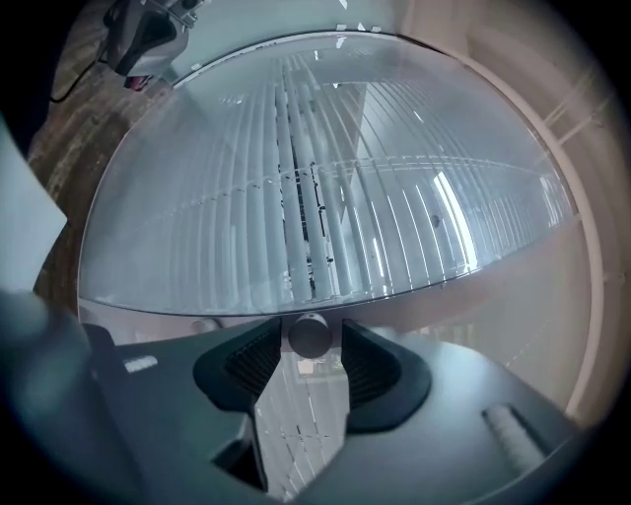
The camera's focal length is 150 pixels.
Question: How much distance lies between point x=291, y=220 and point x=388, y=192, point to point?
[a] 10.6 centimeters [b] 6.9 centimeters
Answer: a

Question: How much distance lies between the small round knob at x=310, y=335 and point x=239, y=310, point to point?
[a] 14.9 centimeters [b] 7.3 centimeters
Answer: b

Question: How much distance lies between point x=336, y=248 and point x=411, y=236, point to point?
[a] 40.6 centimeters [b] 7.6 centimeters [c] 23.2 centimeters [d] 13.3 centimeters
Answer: b

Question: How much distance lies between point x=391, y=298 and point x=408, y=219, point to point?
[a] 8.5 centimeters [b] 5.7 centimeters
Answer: a

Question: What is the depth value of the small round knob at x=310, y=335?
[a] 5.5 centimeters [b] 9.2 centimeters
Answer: b

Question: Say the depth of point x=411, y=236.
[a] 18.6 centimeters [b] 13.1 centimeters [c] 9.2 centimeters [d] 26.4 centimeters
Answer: b

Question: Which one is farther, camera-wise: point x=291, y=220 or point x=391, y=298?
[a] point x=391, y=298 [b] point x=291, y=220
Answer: b

